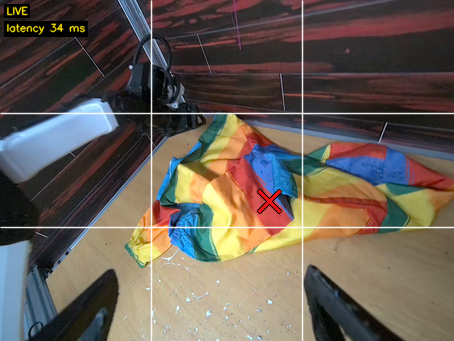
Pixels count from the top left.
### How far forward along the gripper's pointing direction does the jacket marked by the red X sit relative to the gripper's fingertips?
25.6 cm along the approach axis.

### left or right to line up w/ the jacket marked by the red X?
Right for the jacket marked by the red X.

